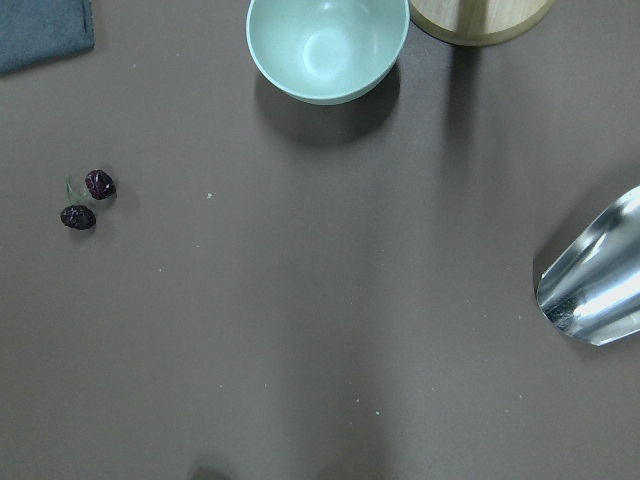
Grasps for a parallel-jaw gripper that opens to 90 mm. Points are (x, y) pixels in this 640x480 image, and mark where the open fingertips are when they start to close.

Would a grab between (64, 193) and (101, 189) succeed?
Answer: No

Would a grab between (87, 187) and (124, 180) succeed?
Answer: Yes

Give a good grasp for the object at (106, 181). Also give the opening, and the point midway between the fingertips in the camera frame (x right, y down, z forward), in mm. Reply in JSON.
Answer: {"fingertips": [[87, 195], [124, 177]], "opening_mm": 42, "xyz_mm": [-208, -50, 446]}

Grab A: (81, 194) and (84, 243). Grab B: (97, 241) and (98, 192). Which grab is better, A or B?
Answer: A

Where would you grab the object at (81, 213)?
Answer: [[80, 197], [83, 240]]

